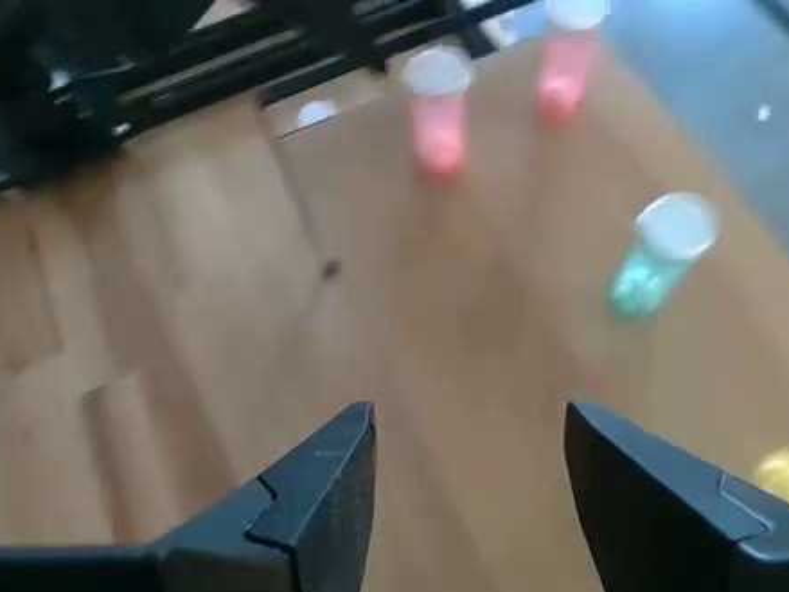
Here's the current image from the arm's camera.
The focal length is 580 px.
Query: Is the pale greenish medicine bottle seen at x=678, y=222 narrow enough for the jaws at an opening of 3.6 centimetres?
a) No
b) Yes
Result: b) Yes
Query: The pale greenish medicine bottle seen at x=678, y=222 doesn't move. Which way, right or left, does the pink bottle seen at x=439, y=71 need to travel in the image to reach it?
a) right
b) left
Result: a) right
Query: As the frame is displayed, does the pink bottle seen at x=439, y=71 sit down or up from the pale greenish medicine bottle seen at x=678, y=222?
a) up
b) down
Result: a) up
